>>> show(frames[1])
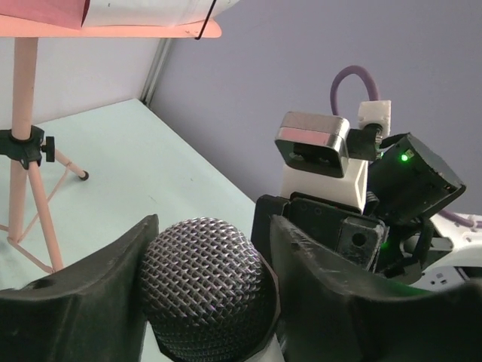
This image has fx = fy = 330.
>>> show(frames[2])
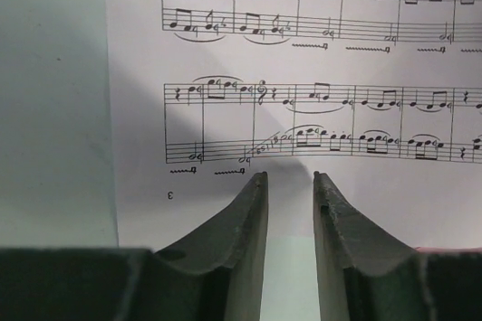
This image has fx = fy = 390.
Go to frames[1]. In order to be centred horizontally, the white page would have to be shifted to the right.
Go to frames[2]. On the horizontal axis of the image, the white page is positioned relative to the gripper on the right.
